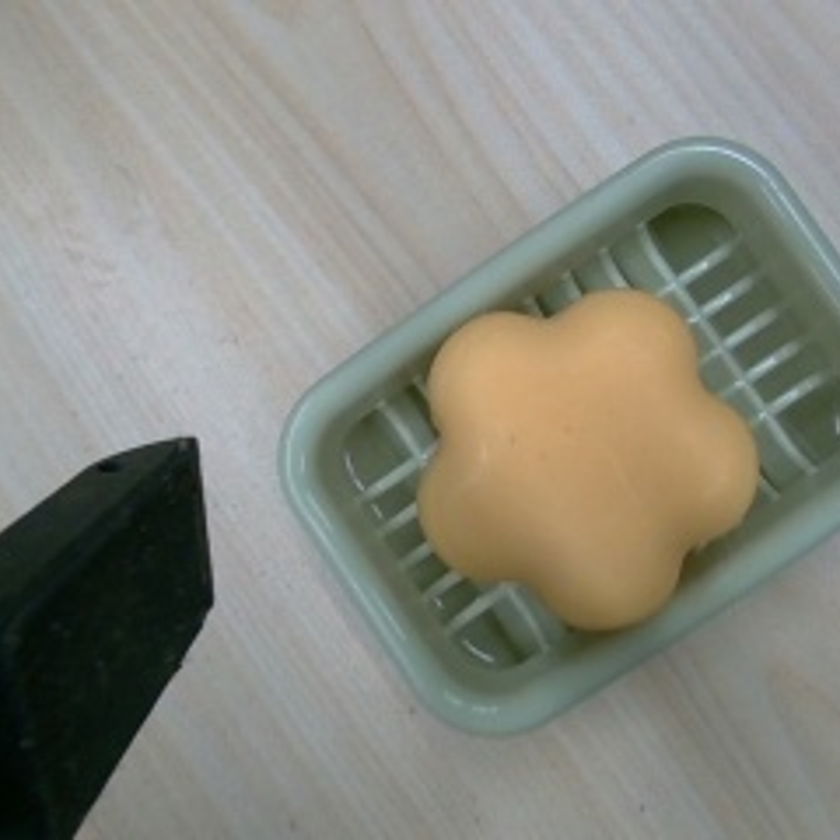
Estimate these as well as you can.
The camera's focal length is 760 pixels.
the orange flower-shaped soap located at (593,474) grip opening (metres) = 0.057
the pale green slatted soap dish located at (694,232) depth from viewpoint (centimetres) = 17.0
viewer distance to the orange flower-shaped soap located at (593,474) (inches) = 5.2
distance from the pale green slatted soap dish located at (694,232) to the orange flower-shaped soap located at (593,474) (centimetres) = 6.9
